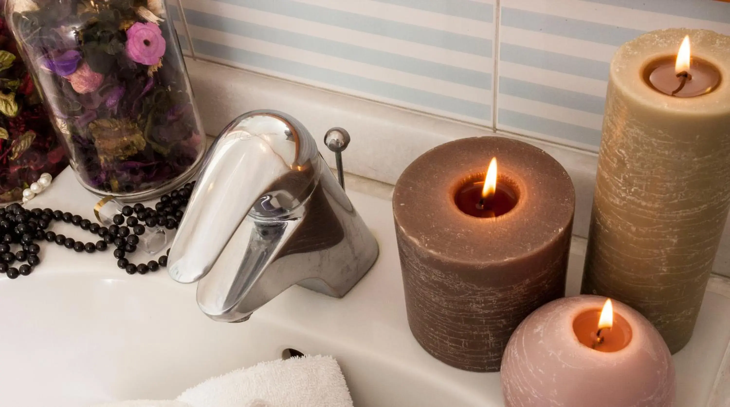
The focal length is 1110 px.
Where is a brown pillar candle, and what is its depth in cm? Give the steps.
Location: (480, 244)
Edge pixels: (456, 367), (504, 139)
Size in the image = √((504 - 456)² + (367 - 139)²) = 233 px
Actual size ≈ 12.6 cm
Distance = focal length · actual size / size in the image = 1110 · 12.6 / 233 = 60.0 cm
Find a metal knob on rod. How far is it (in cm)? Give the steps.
Location: (337, 148)
Edge pixels: (335, 127), (343, 189)
Size in the image = √((343 - 335)² + (189 - 127)²) = 63 px
Actual size ≈ 3.7 cm
Distance = focal length · actual size / size in the image = 1110 · 3.7 / 63 = 65.2 cm
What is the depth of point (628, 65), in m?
0.541
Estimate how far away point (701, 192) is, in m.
0.547
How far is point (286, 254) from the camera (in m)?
0.652
